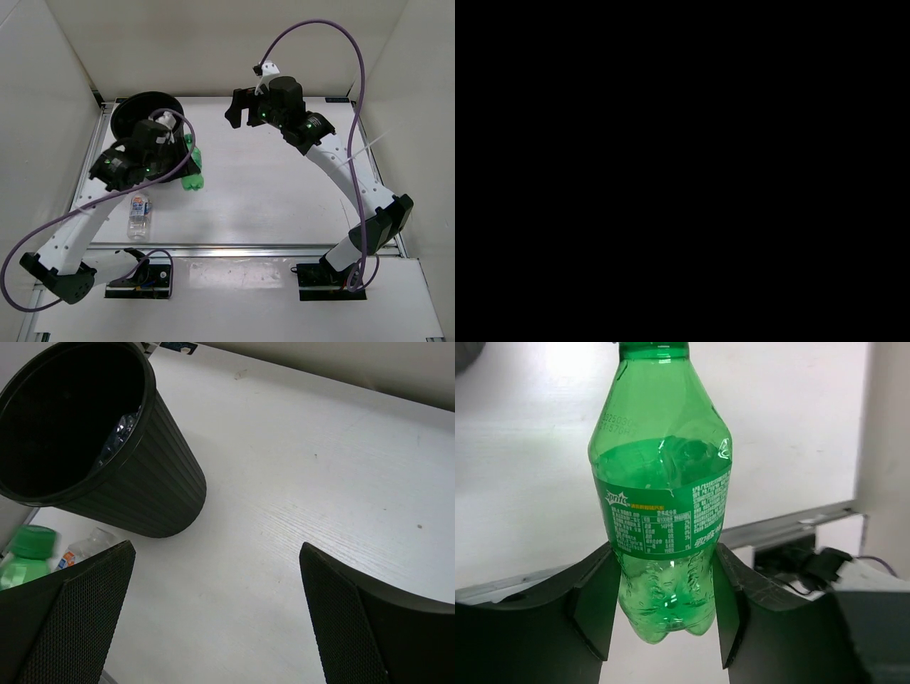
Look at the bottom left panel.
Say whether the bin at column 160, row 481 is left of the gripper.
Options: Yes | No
Yes
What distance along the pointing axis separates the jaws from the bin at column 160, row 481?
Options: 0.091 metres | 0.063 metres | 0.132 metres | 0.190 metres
0.190 metres
